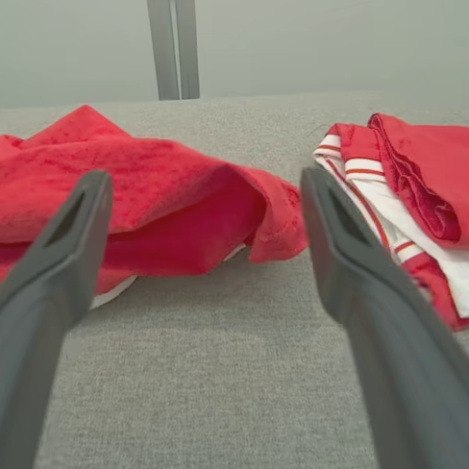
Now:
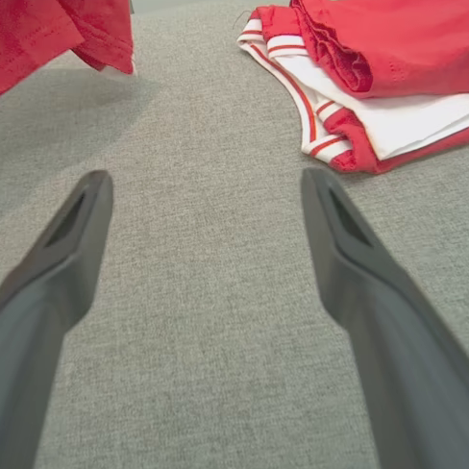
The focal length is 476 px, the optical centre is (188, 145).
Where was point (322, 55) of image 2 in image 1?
[403, 188]
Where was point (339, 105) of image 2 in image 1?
[420, 248]
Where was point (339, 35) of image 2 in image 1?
[423, 172]
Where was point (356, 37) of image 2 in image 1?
[440, 177]
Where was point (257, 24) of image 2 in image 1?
[335, 140]
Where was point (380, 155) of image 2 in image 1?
[462, 312]
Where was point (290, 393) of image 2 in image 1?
out of view
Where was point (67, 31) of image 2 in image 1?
moved
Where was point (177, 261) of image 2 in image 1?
[245, 396]
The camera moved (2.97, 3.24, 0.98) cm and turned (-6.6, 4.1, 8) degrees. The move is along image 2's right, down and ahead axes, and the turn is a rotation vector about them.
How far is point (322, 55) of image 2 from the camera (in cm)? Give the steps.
In image 1: (403, 188)
Lens distortion: small
Without the rotation = (403, 188) rotated by (6.6, -4.1, -8) degrees = (363, 106)
Disparity in y = 106 - 55 = 51 px
Pixels from centre = 106 - 145 = -39 px
Depth = (focal length · move down - pixels from centre · move ahead) / disparity = (476 · 3.24 - (-39) · 0.98) / 51 = (1542.24 - (-38.22)) / 51 = 1580.46 / 51 = 31.0 cm
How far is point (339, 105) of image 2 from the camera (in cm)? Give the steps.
In image 1: (420, 248)
Lens distortion: small
Without the rotation = (420, 248) rotated by (6.6, -4.1, -8) degrees = (384, 160)
Disparity in y = 160 - 105 = 55 px
Pixels from centre = 160 - 145 = 15 px
Depth = (focal length · move down - pixels from centre · move ahead) / disparity = (476 · 3.24 - 15 · 0.98) / 55 = (1542.24 - 14.7) / 55 = 1527.54 / 55 = 27.8 cm
